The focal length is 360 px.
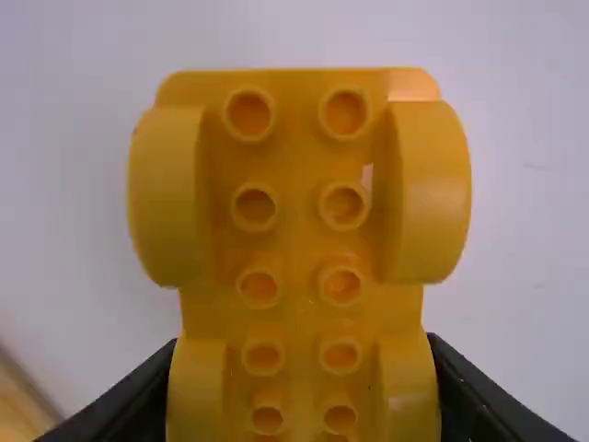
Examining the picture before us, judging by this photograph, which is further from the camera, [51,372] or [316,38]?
[51,372]

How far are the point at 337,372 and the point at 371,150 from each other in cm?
4.8

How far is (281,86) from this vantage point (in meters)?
0.068

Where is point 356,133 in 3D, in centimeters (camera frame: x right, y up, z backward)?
(1.0, 1.7, -6.6)

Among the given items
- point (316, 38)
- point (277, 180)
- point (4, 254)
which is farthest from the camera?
point (4, 254)

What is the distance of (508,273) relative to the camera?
226 mm

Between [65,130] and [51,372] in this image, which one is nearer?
[65,130]

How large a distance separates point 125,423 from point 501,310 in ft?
0.766

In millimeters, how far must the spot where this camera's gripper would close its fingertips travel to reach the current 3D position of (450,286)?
163

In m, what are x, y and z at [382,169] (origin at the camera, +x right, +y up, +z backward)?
(0.016, 0.011, -0.070)

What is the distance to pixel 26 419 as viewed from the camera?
235 mm

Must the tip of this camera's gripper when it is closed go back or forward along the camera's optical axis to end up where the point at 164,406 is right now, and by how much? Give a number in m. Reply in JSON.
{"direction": "back", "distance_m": 0.020}

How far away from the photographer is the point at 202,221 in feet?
0.214

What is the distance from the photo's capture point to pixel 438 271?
0.223 ft

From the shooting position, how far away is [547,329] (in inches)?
9.14

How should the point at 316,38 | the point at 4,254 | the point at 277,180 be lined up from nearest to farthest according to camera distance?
the point at 277,180 < the point at 316,38 < the point at 4,254

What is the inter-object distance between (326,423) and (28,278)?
0.771 feet

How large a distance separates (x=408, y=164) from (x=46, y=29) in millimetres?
242

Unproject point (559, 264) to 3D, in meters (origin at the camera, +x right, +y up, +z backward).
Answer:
(0.162, -0.025, -0.225)

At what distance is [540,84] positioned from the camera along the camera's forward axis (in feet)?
0.680

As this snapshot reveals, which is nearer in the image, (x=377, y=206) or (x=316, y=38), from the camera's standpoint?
(x=377, y=206)

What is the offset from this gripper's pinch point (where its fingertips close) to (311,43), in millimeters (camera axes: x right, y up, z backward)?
(5, 138, -110)

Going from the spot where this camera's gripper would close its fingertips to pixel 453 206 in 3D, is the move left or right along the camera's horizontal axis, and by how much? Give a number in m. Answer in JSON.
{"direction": "right", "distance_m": 0.026}

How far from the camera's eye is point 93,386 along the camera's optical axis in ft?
0.792

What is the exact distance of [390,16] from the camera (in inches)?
7.95

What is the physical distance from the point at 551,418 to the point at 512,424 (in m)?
0.255

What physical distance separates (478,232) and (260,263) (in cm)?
18.9
